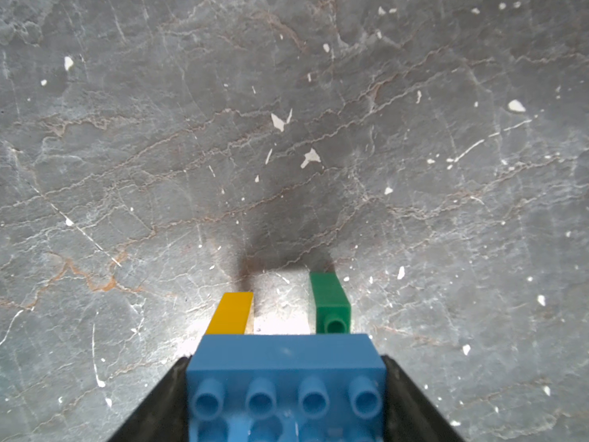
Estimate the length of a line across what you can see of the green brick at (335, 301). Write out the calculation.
Physical span ≈ 1.5 cm
Endpoints: (315, 304), (347, 300)
Span in the image = √((347 − 315)² + (304 − 300)²) = 32 px
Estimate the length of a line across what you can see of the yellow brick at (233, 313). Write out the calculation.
Physical span ≈ 1.7 cm
Endpoints: (214, 313), (253, 313)
Span in the image = 253 − 214 = 39 px
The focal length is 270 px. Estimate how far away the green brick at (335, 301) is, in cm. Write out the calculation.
Distance from the camera = focal length × physical span ÷ span in the image = 270 × 1.5 ÷ 32 = 12.7 cm
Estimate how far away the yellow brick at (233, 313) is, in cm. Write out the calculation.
Distance from the camera = focal length × physical span ÷ span in the image = 270 × 1.7 ÷ 39 = 11.8 cm
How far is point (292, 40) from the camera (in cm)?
13.6
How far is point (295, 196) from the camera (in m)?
0.15
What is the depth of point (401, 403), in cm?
7.4
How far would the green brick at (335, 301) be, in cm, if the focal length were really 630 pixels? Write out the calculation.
Distance from the camera = focal length × physical span ÷ span in the image = 630 × 1.5 ÷ 32 = 29.5 cm
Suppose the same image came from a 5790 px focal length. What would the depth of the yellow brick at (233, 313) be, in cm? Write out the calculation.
Distance from the camera = focal length × physical span ÷ span in the image = 5790 × 1.7 ÷ 39 = 252.4 cm
